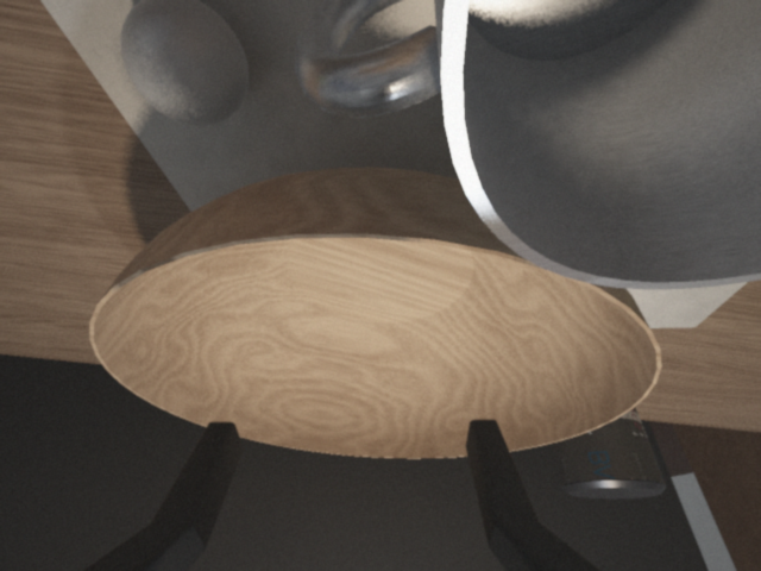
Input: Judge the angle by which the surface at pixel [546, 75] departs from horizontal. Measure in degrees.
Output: ~87°
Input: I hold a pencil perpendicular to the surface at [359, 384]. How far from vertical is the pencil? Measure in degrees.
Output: ~50°
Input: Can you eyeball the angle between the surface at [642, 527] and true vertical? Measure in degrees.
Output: ~0°
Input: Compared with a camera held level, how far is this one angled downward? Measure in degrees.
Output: ~37°
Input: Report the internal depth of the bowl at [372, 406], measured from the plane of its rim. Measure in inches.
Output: ~3.6 in
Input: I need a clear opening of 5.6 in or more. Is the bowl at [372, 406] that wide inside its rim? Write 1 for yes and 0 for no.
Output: 1
